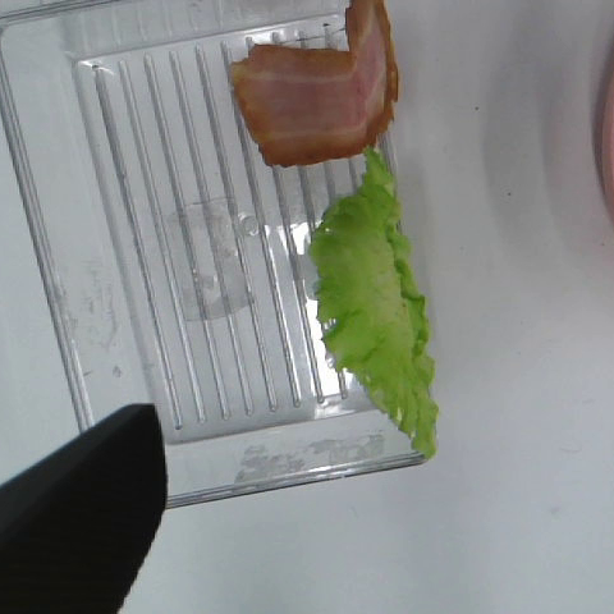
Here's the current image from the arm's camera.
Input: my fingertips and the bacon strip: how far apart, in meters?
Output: 0.183
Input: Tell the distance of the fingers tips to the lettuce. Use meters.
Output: 0.155
